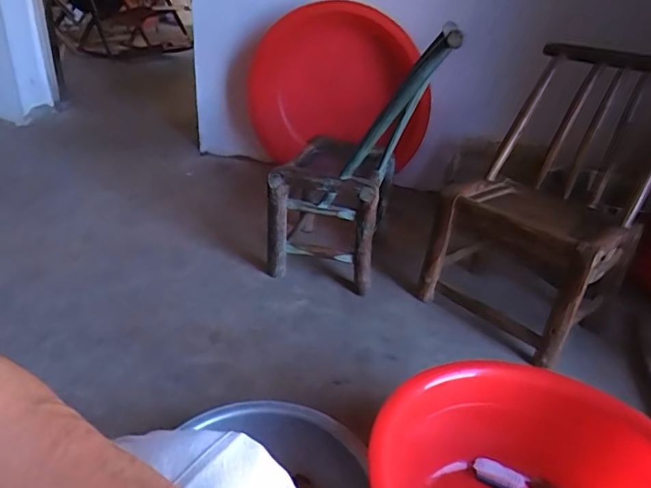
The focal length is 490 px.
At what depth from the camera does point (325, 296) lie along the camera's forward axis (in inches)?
49.73

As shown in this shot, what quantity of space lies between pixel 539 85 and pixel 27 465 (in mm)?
1706

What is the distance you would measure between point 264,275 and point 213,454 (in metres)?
1.027

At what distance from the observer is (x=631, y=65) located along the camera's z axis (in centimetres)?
120.9

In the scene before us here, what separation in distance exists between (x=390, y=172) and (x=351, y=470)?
0.882 m

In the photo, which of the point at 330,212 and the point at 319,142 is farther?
the point at 319,142

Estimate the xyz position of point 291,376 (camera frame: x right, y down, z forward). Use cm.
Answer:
(-7.0, 27.3, 101.5)

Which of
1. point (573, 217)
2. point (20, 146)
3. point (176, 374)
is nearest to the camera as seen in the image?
point (176, 374)

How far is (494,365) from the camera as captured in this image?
82.4 centimetres

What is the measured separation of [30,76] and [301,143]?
3.865 feet

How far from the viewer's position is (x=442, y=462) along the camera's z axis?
81.0cm

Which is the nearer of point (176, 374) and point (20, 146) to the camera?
point (176, 374)

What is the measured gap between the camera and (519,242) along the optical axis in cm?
113.3

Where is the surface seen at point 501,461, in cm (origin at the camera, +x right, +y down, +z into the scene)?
(29.5, 36.4, 82.6)

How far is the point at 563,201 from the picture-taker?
3.740ft

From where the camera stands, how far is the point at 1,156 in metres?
1.970

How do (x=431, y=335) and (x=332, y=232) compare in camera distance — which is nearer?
(x=431, y=335)

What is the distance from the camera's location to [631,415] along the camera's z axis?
28.98 inches

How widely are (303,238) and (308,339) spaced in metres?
0.500

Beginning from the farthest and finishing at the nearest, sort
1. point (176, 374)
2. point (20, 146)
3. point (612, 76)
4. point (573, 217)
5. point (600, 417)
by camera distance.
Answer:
point (20, 146), point (612, 76), point (573, 217), point (176, 374), point (600, 417)

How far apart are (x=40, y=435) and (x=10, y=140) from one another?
7.185 ft

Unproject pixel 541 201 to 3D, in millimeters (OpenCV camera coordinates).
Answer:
(517, -101, 1181)

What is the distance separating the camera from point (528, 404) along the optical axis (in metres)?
0.808
